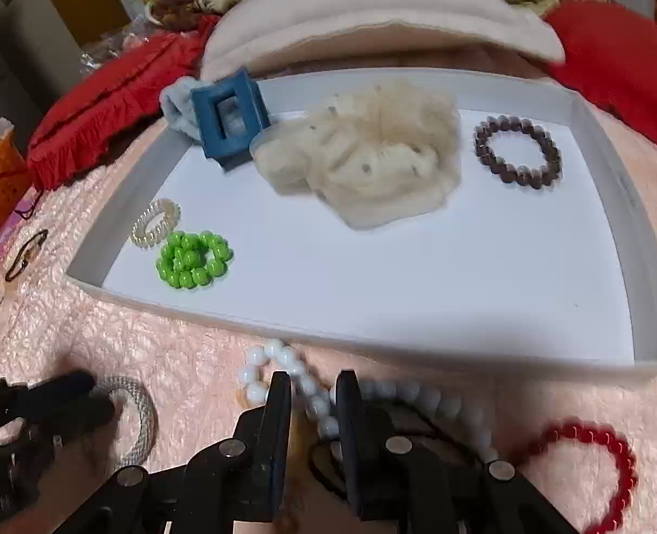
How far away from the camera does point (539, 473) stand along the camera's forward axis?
0.299ft

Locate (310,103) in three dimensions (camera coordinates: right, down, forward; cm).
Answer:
(-1.3, -13.9, 26.0)

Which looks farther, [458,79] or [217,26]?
[217,26]

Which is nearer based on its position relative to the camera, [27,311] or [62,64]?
[27,311]

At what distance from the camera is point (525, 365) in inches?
4.44

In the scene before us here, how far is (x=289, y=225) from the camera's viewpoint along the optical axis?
0.616 ft

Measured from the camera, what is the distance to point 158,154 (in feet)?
0.810

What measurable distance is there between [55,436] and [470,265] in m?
0.216

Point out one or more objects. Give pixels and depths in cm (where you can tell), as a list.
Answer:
- cream scrunchie (369, 156): 16.7 cm
- green bead bracelet (193, 260)
- dark bead bracelet (519, 153)
- grey rope ring (143, 412)
- black cord (326, 461)
- white pearl strand (298, 373)

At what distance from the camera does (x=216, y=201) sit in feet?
0.717

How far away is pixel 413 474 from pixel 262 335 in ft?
0.329

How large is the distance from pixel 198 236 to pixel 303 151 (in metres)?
0.081

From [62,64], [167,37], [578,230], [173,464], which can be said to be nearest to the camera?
[173,464]

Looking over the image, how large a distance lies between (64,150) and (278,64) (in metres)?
0.278

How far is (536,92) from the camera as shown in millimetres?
192

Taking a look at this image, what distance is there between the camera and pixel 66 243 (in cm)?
24.8

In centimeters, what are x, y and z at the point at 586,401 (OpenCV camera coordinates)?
(11.0, 5.2, 10.1)

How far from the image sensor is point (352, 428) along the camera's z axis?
0.277 feet
